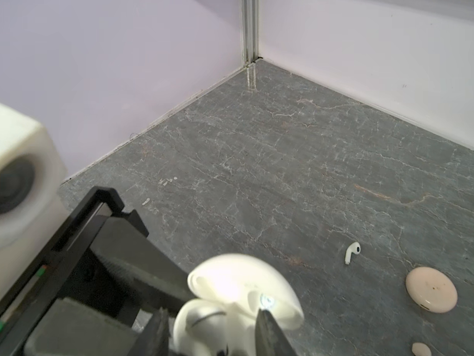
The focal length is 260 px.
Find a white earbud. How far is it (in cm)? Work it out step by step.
Position in the image: (205, 319)
Edge pixels: (190, 335), (225, 332)
Apparent span = √((225 - 190)² + (335 - 332)²) = 35 px
Real span ≈ 1.4 cm
Distance from the camera = focal length · real span / apparent span = 260 · 1.4 / 35 = 10.4 cm
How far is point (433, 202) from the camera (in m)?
0.397
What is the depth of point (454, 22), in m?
0.409
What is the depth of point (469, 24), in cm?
39.6
